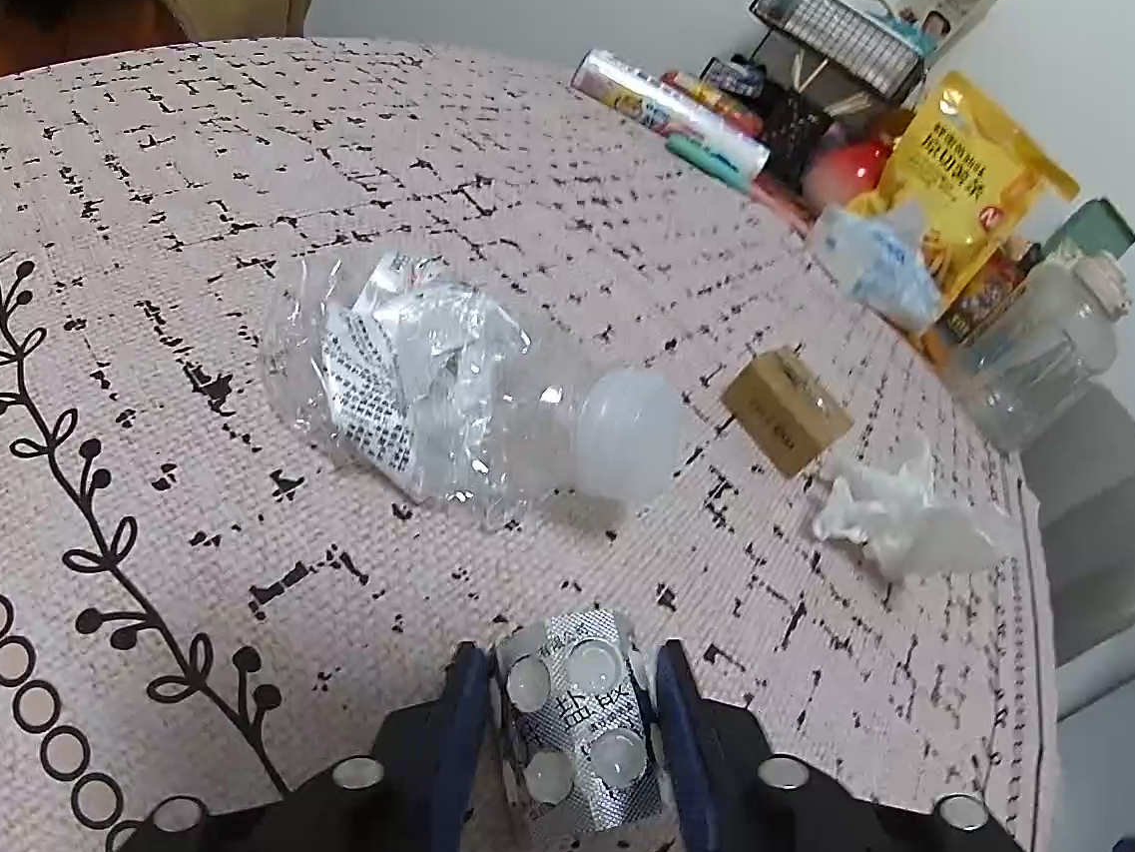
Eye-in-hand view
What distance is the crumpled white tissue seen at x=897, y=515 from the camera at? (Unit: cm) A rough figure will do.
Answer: 20 centimeters
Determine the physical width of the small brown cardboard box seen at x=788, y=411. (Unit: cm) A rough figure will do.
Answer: 5 centimeters
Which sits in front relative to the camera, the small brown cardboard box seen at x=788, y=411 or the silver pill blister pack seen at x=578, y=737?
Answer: the silver pill blister pack
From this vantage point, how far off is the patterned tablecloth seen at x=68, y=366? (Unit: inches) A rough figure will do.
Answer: 5 inches
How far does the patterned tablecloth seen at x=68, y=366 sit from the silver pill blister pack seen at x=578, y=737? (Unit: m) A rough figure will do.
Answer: 0.15 meters
